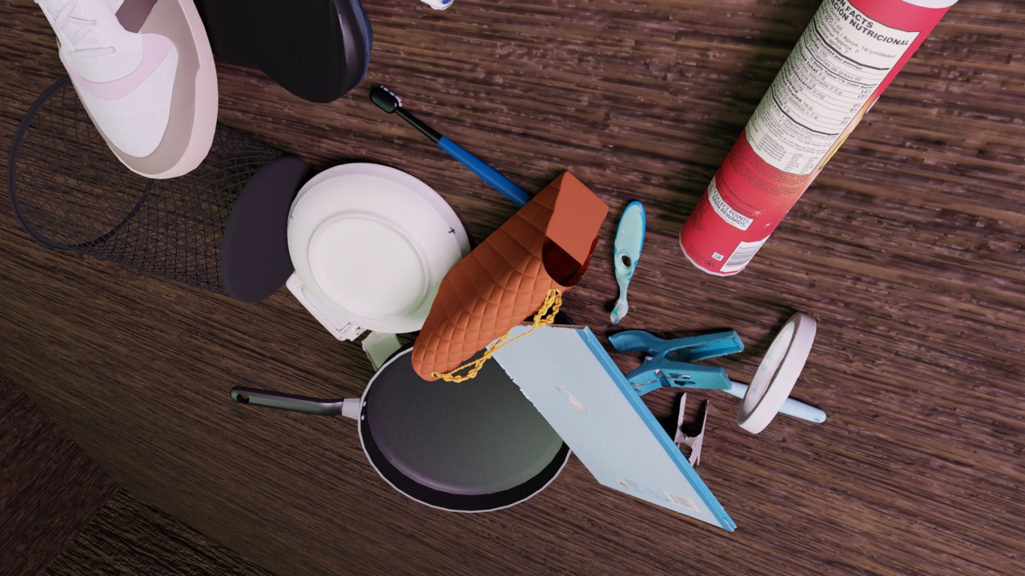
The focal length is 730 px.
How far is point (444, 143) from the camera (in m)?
0.578
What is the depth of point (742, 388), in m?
0.619
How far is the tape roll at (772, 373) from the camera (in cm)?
52.8
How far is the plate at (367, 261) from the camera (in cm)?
68.1
